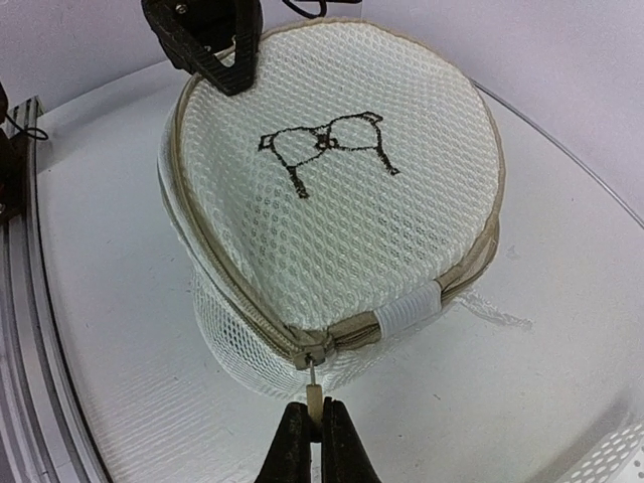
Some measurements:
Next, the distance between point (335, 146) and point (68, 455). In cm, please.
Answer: 29.5 cm
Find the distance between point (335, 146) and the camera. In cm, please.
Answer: 14.3 cm
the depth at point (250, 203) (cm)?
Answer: 13.1 cm
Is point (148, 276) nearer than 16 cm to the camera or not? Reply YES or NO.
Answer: NO
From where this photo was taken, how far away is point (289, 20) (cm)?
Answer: 66.1 cm
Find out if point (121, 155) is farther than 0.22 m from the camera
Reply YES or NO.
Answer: YES
